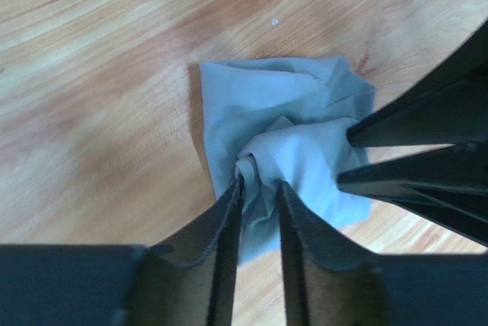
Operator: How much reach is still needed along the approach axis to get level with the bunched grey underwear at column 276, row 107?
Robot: 37 millimeters
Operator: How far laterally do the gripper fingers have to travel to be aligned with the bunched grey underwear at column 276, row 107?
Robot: Right 7 millimeters
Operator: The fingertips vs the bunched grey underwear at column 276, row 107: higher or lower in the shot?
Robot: Lower
